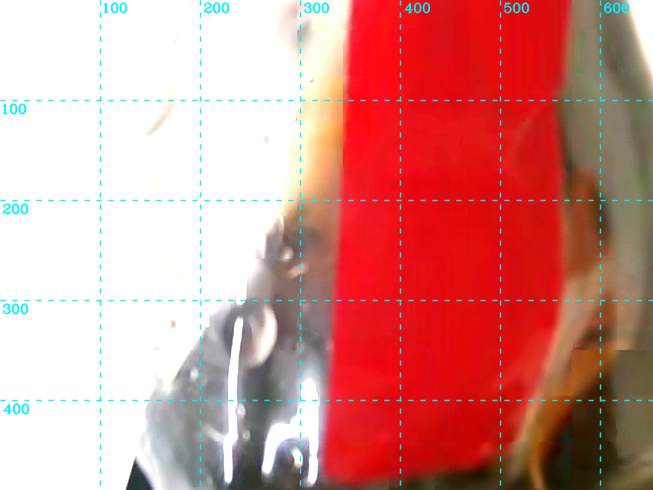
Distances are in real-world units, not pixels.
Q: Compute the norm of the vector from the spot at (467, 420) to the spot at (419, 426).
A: about 0.006 m
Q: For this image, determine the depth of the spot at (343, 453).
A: about 0.067 m
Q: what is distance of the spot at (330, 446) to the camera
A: about 0.066 m
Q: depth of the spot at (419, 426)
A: about 0.073 m
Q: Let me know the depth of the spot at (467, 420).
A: about 0.073 m
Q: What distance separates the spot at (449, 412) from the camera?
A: about 0.077 m
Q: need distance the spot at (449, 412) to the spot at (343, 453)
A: about 0.018 m
